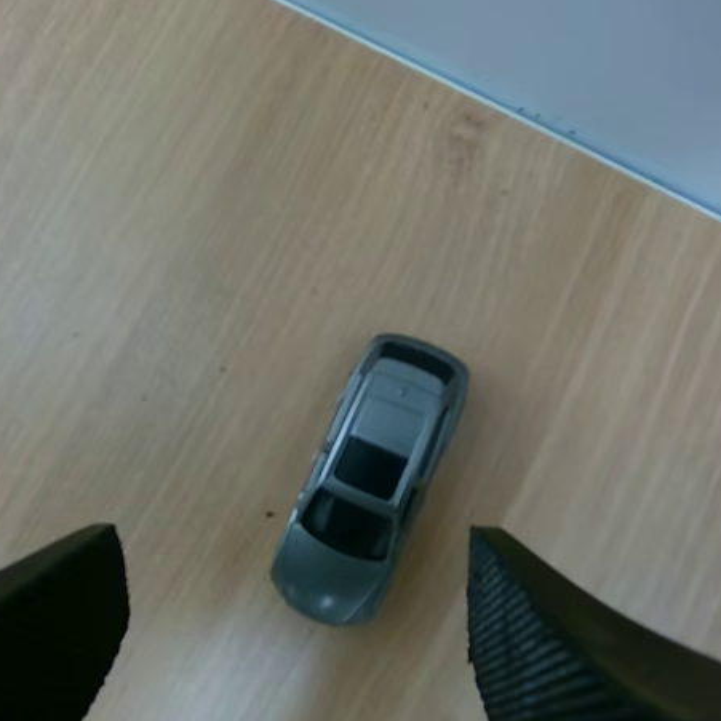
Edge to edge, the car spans 2.6 cm.
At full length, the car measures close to 6.7 cm.
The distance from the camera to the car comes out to 13.1 cm.
